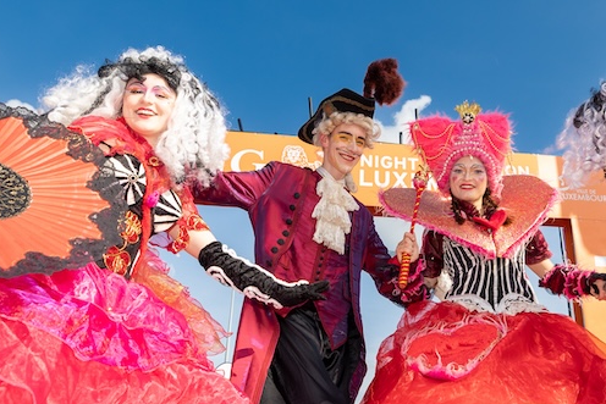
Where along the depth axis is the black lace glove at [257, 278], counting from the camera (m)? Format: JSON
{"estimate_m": 2.24}
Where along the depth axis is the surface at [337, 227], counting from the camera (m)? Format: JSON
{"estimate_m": 2.55}
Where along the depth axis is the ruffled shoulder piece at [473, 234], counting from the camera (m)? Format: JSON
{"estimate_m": 2.40}
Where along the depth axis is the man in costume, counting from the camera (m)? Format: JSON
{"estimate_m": 2.39}
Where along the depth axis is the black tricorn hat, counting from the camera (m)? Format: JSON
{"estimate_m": 2.62}
